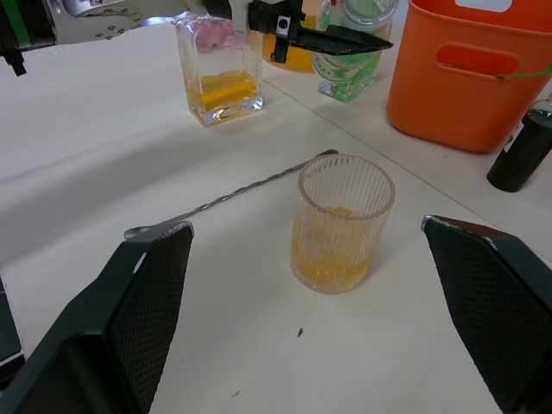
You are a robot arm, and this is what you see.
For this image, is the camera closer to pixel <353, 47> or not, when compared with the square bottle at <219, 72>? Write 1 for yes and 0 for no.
1

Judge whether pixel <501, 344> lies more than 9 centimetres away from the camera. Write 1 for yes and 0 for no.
0

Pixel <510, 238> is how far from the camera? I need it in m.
0.073 metres.

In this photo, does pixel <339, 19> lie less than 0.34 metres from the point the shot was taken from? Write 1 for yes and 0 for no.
0

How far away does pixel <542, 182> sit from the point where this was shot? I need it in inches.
15.2 inches.

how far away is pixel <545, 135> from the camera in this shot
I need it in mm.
322 millimetres.

